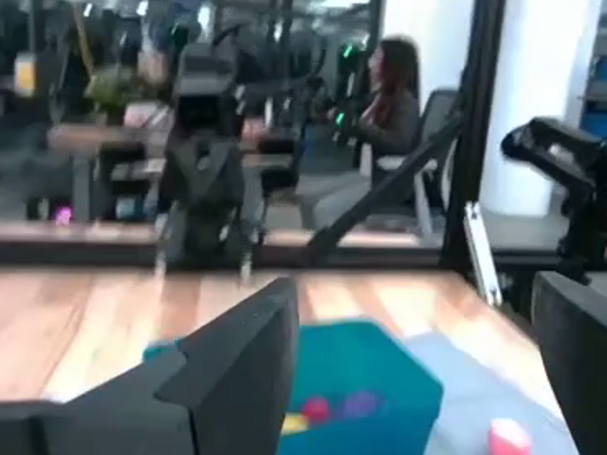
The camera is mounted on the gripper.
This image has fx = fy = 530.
camera to the spot at (55, 214) distance pls
Options: 2.41m | 5.68m | 3.70m | 8.73m
2.41m
depth from camera for the spot at (569, 321)
Options: 0.09m | 0.06m
0.09m
What is the depth value of the spot at (32, 92)?
Options: 3.47m | 9.28m | 5.67m | 2.12m
3.47m
